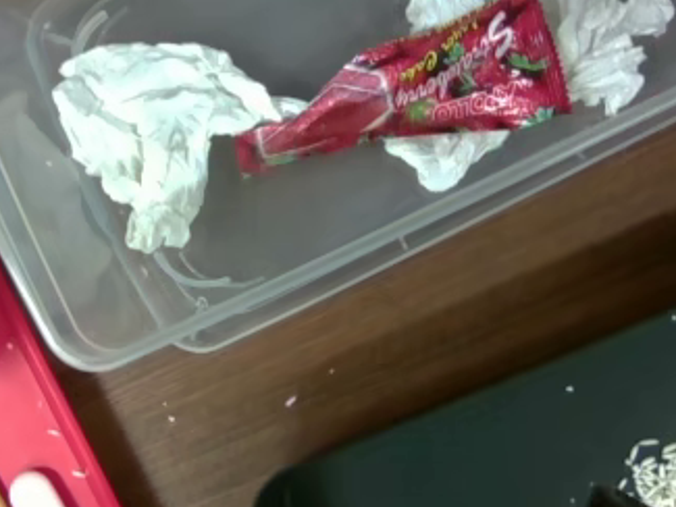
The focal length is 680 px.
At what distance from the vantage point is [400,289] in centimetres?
31.0

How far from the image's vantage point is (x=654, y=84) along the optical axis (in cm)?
31.1

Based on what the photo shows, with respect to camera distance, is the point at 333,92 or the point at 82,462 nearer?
the point at 333,92

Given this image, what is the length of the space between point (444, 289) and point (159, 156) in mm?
139

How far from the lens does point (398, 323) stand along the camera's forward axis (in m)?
0.31

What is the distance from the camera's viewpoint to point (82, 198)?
0.30 meters

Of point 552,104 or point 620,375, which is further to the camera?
point 620,375

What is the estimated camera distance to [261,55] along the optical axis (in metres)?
0.32

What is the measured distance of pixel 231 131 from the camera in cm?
29.0

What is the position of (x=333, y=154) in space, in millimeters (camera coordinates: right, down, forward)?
(-3, -45, 312)

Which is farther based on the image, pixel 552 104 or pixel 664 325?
pixel 664 325

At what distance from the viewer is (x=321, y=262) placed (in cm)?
26.9

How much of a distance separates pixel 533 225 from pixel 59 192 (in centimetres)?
20.8

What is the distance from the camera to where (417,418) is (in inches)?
11.90

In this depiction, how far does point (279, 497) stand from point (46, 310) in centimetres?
14.6

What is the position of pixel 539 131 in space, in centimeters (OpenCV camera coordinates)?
(8.6, -5.2, 30.6)

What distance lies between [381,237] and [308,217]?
41 mm

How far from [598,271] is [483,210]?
0.06m

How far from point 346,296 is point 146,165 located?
107mm

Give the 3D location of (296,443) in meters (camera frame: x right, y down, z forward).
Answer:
(-0.020, 0.087, 0.307)

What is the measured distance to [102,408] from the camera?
31.0 centimetres
